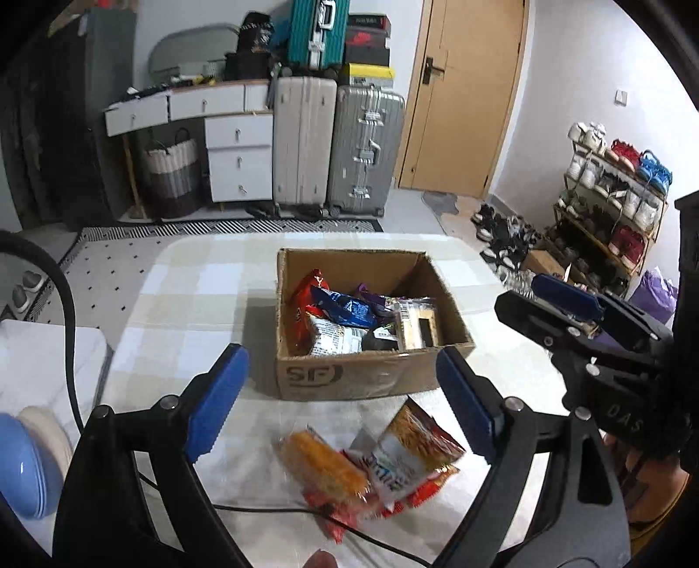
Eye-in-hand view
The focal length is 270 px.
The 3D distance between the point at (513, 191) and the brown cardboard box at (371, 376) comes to 3.0 metres.
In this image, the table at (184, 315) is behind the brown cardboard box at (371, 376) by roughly 0.1 metres.
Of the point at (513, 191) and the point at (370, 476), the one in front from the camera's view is the point at (370, 476).
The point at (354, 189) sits 1.8 metres from the camera.
